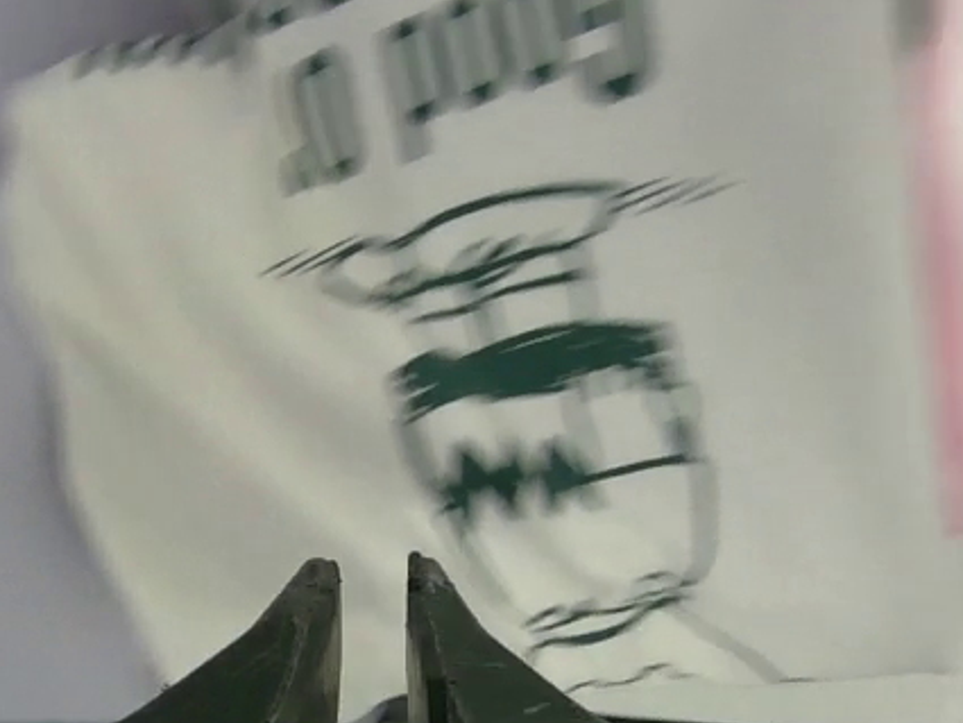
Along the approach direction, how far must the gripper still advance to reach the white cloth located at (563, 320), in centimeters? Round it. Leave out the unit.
9
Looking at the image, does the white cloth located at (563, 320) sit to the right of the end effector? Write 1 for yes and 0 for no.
1
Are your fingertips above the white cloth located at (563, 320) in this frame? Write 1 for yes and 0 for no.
0
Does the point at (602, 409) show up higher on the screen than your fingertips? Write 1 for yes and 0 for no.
1
